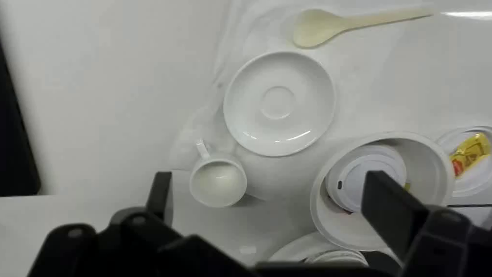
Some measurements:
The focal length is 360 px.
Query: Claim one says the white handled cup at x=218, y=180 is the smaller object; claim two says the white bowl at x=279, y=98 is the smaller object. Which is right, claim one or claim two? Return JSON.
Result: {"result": "claim one"}
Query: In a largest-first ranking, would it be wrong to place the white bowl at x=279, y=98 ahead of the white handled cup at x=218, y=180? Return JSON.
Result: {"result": "no"}
